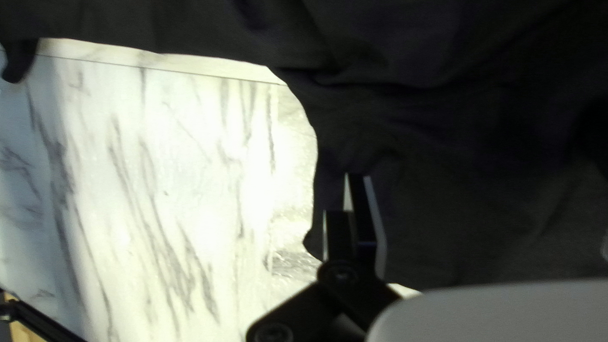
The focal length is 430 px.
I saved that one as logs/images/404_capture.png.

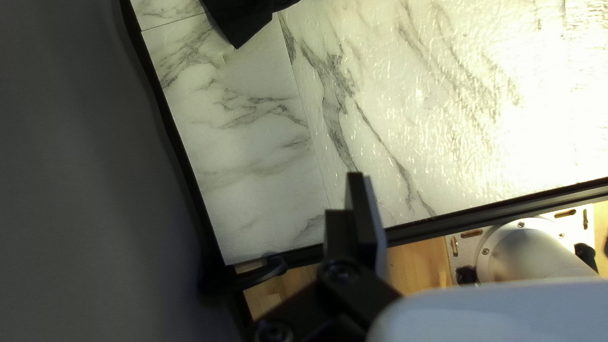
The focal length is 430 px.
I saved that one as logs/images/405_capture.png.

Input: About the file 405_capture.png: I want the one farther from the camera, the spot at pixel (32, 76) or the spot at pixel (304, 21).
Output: spot at pixel (304, 21)
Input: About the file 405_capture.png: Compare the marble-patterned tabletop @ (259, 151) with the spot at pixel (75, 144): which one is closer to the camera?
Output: spot at pixel (75, 144)
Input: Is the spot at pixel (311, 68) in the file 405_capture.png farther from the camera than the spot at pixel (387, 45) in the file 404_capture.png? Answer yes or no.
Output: Yes
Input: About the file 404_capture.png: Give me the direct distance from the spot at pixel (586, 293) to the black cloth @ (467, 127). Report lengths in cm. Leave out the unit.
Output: 12.9
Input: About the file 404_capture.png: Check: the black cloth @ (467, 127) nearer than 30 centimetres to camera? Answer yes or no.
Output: Yes
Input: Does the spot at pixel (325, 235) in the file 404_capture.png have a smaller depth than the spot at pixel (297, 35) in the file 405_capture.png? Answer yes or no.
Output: Yes
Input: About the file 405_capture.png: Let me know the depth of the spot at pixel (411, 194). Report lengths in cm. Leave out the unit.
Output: 55.2
